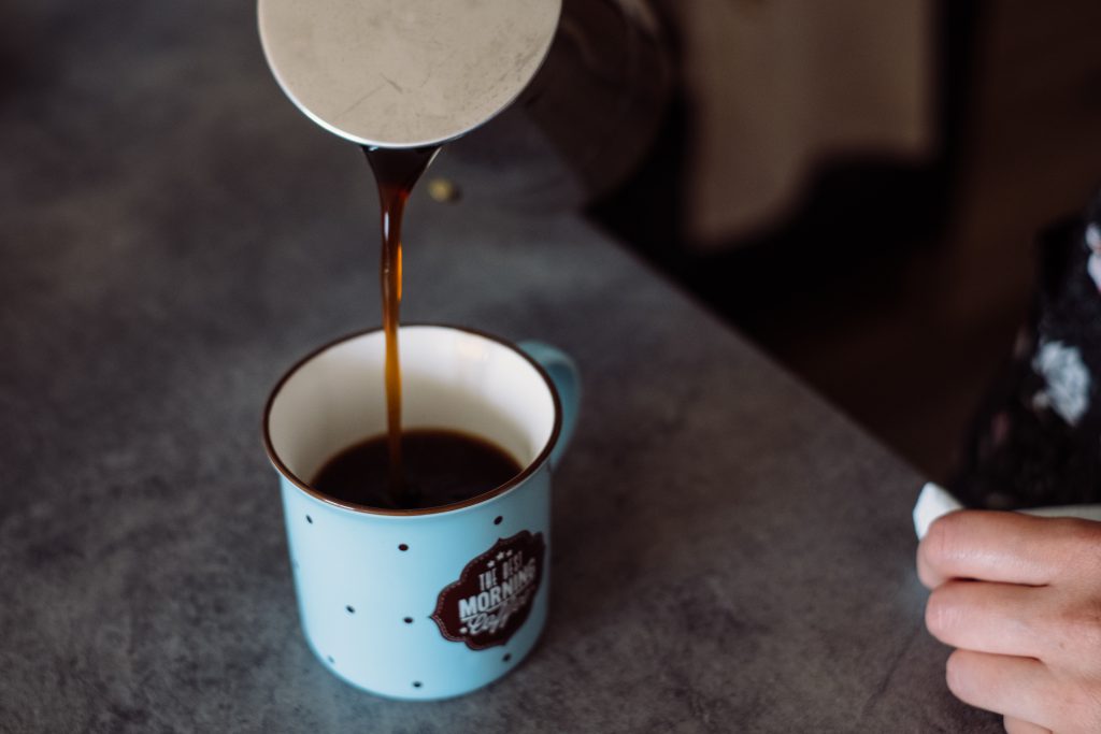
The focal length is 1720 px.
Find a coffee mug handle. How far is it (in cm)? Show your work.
Pixel: (562, 385)
Opposite edges: (549, 345), (557, 465)
Apparent size = √((557 - 549)² + (465 - 345)²) = 120 px
Actual size ≈ 3.8 cm
Distance = focal length × actual size / apparent size = 1720 × 3.8 / 120 = 54.5 cm
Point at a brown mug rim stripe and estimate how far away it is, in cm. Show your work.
Pixel: (424, 509)
Opposite edges: (263, 434), (560, 423)
Apparent size = √((560 - 263)² + (434 - 423)²) = 297 px
Actual size ≈ 8.3 cm
Distance = focal length × actual size / apparent size = 1720 × 8.3 / 297 = 48.1 cm
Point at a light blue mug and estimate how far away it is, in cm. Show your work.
Pixel: (428, 556)
Opposite edges: (409, 697), (434, 328)
Apparent size = √((434 - 409)² + (697 - 328)²) = 370 px
Actual size ≈ 10.8 cm
Distance = focal length × actual size / apparent size = 1720 × 10.8 / 370 = 50.2 cm
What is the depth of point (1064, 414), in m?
0.586
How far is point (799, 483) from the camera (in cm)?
58.4
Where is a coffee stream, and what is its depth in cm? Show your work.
Pixel: (394, 210)
Opposite edges: (394, 503), (397, 149)
Apparent size = √((397 - 394)² + (503 - 149)²) = 354 px
Actual size ≈ 10.3 cm
Distance = focal length × actual size / apparent size = 1720 × 10.3 / 354 = 50.0 cm
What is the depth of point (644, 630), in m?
0.530
